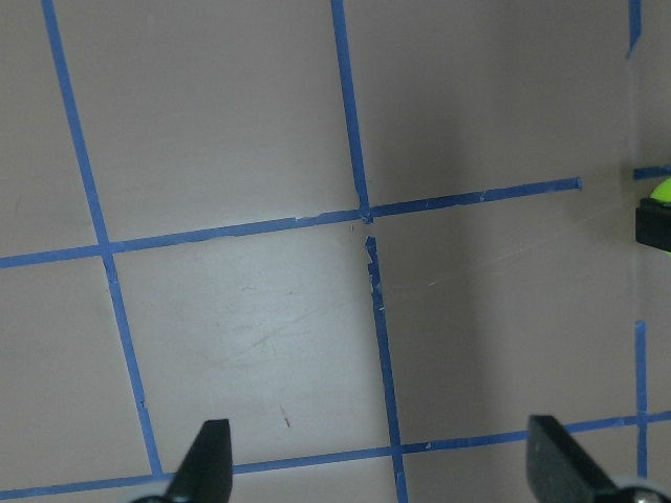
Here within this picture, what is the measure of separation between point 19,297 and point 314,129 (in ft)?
1.04

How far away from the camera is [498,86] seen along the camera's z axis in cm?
41.2

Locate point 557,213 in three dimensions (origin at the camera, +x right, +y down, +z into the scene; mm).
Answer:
(195, -36, 433)

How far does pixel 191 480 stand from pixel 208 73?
1.221 feet

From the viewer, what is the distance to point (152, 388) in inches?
18.56

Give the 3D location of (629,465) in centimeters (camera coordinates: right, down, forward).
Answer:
(28.9, 21.1, 48.1)

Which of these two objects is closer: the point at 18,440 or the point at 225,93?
the point at 225,93

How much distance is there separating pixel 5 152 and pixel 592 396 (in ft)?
1.92

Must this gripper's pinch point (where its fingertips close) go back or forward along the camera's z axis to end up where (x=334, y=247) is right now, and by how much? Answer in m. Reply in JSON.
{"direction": "forward", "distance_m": 0.282}

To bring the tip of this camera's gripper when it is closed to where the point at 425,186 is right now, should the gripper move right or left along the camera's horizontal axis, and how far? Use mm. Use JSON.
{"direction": "right", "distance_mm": 64}

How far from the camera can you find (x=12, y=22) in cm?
40.7

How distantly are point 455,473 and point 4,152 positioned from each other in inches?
20.40

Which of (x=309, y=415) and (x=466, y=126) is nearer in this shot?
(x=466, y=126)

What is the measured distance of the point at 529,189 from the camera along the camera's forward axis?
1.406ft

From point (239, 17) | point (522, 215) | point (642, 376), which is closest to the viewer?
point (239, 17)

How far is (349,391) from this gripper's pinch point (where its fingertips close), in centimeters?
31.8

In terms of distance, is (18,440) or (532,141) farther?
(18,440)

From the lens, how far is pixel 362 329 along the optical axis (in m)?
0.46

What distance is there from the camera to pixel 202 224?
1.442ft

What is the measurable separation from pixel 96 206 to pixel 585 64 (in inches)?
17.39

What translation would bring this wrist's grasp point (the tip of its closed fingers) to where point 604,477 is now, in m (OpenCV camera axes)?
(0.049, -0.006, -0.049)

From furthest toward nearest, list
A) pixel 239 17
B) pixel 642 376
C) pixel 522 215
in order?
pixel 642 376 > pixel 522 215 > pixel 239 17

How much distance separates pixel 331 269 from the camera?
446 millimetres

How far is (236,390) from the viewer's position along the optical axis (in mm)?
471

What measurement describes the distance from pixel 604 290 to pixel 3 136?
556 millimetres

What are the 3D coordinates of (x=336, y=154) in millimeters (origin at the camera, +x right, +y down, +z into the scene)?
(-2, -87, 426)

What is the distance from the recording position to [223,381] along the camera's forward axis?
0.47 m
